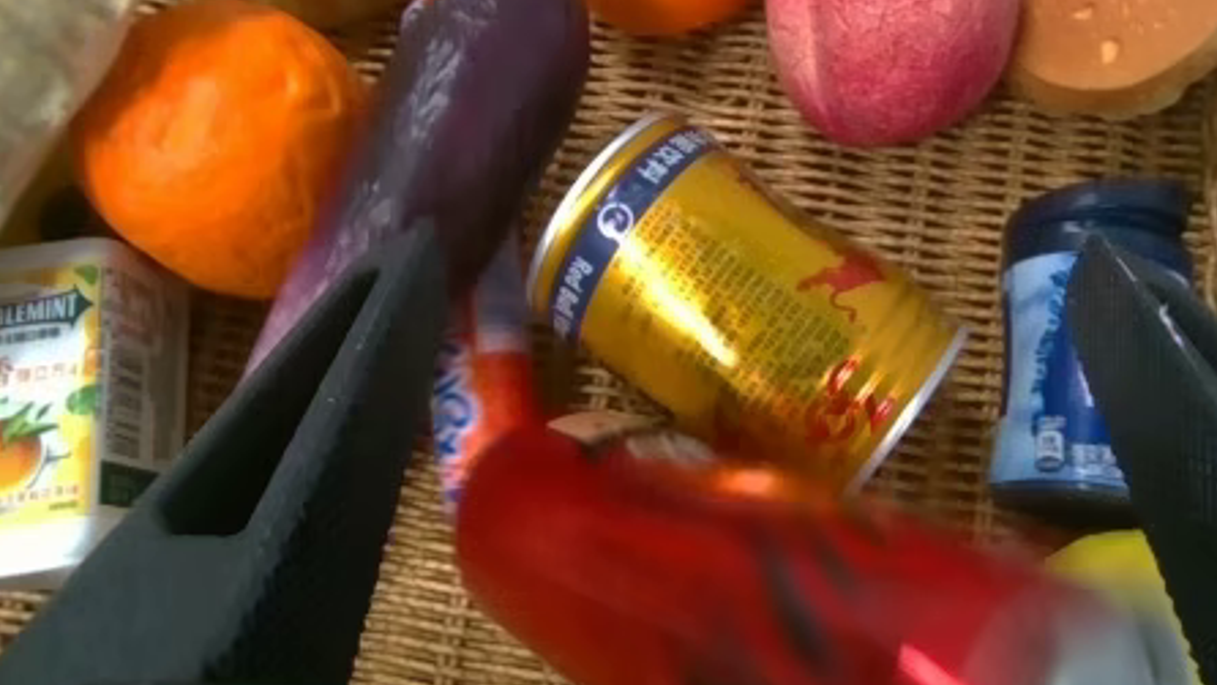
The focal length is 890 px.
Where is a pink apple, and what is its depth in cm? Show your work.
Location: (896, 6)
Endpoints: (768, 17), (1016, 17)
Span in pixels = 1016 - 768 = 248 px
Physical span ≈ 6.6 cm
Depth = focal length · physical span / span in pixels = 890 · 6.6 / 248 = 23.7 cm
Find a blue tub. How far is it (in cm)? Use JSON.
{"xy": [1043, 361], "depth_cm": 21.9}
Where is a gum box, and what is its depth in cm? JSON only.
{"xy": [12, 418], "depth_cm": 20.3}
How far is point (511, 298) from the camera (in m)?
0.220
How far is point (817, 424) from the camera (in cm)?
19.4
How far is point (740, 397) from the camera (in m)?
0.199
